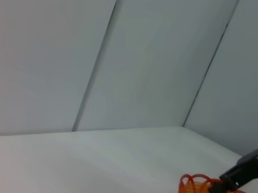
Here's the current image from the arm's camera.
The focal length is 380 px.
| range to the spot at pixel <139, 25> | 62cm |
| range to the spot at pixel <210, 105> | 91cm |
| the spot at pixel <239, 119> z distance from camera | 88cm |
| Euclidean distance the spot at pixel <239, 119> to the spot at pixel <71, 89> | 47cm |
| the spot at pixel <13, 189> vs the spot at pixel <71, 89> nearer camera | The spot at pixel <13, 189> |
